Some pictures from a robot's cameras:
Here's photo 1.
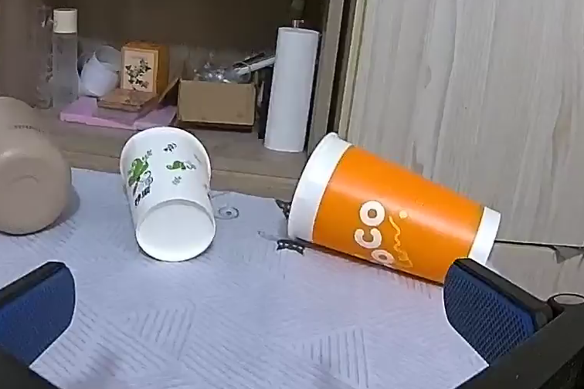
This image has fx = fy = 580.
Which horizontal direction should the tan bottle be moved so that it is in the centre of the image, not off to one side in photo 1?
right

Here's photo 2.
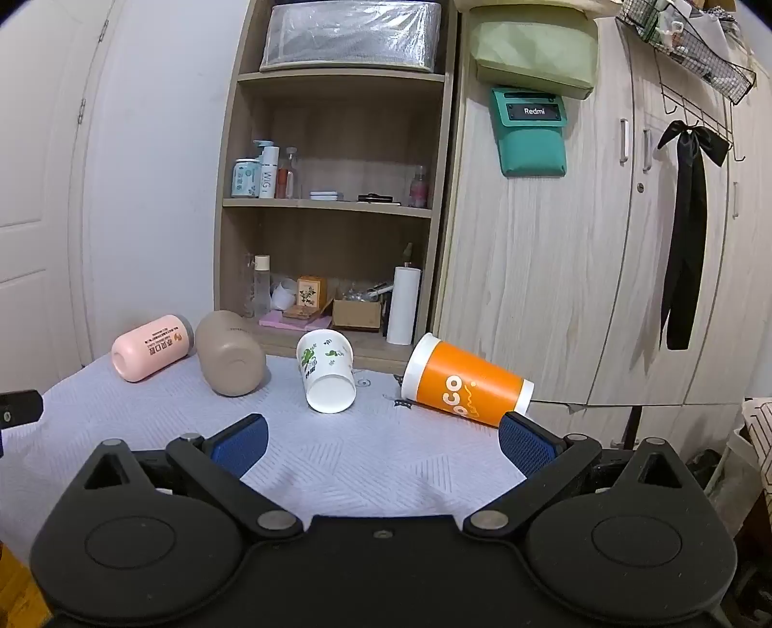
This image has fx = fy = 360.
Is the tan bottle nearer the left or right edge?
left

